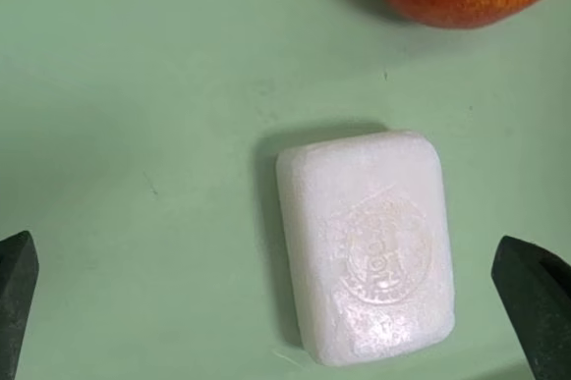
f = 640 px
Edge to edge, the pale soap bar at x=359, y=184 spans 6 cm.
